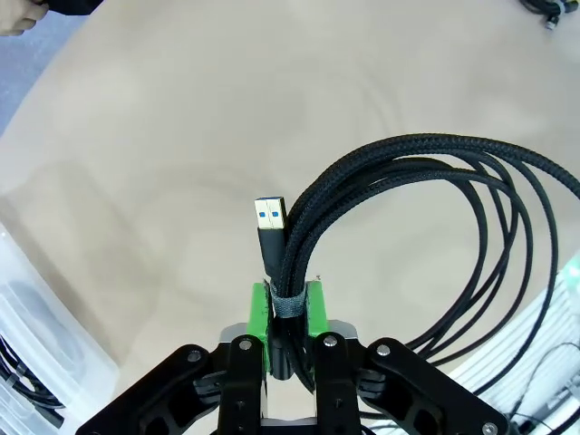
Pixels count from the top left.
I want to know how far the blue-tipped USB plug seen at column 271, row 222 is from the camera.
~12.9 centimeters

dist the spot at pixel column 107, row 130 to the spot at pixel column 240, row 400?
~30.1 centimeters

Camera-to-spot at pixel column 298, row 316 range?
~14.4 centimeters

Figure out the depth difference between the spot at pixel column 450, row 349 and the closer spot at pixel column 261, row 301
~22.2 centimeters

What is the distance between the camera and the spot at pixel column 107, row 130?
~28.7 centimeters

Camera-to-spot at pixel column 524, row 321 range?
~52.1 centimeters

